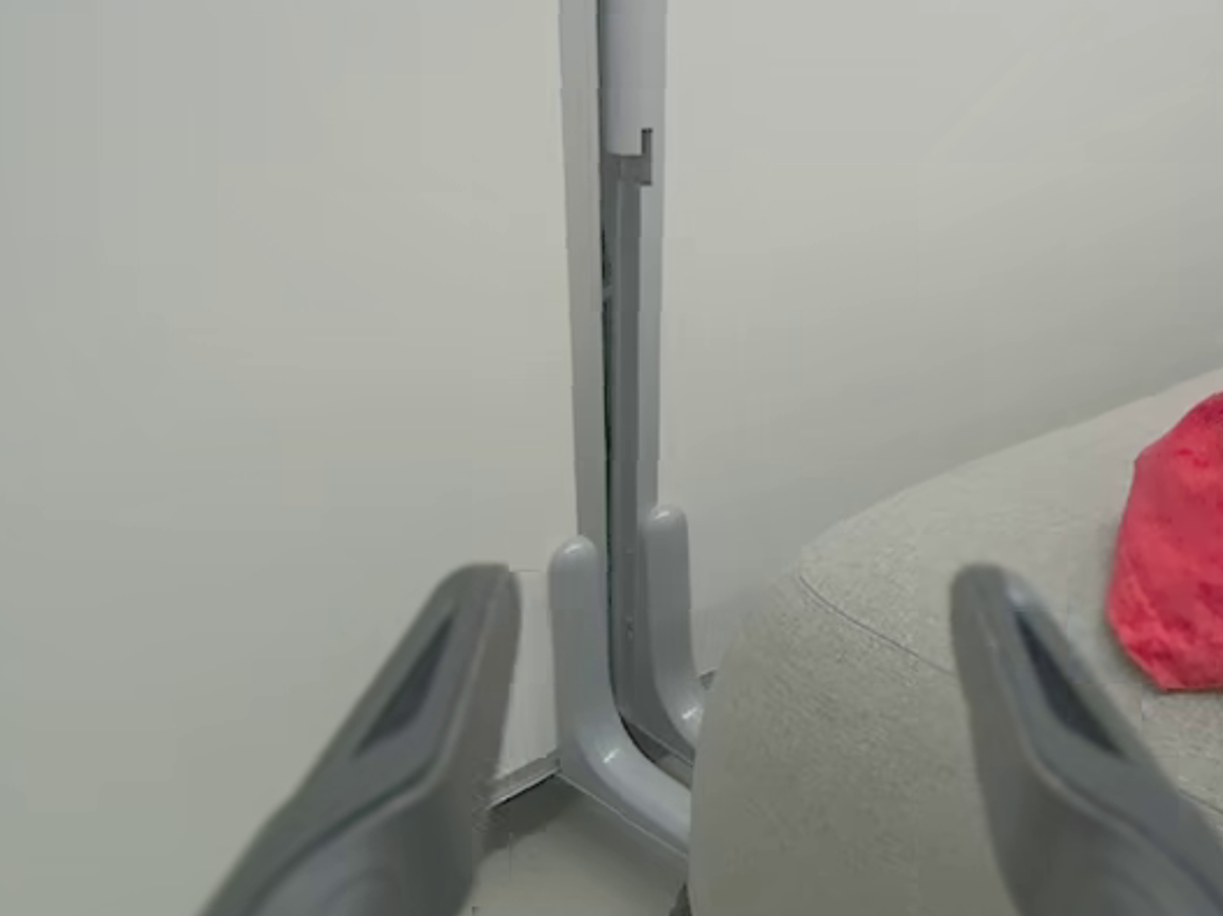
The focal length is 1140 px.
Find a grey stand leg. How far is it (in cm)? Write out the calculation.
Pixel: (610, 770)
Edges: (548, 573), (644, 840)
Apparent span = √((644 − 548)² + (840 − 573)²) = 284 px
Actual span ≈ 20.1 cm
Depth = focal length × actual span / apparent span = 1140 × 20.1 / 284 = 80.7 cm
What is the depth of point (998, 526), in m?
0.541
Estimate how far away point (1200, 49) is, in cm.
114.5
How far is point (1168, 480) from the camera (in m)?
0.469
